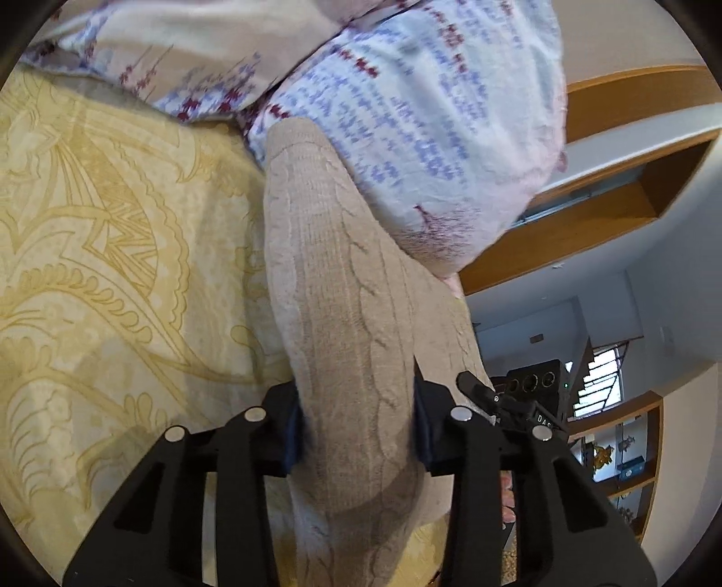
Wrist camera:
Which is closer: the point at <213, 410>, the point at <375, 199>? point at <213, 410>
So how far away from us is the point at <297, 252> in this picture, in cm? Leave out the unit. 10.1
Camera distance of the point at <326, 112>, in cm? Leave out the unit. 15.8
